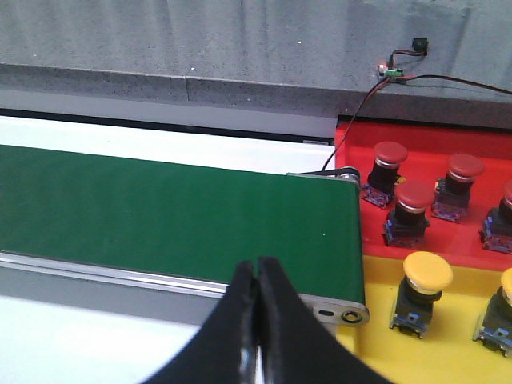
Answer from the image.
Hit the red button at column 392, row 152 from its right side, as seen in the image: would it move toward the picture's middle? yes
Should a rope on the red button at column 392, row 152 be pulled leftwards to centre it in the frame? yes
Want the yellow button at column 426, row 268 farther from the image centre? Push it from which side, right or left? left
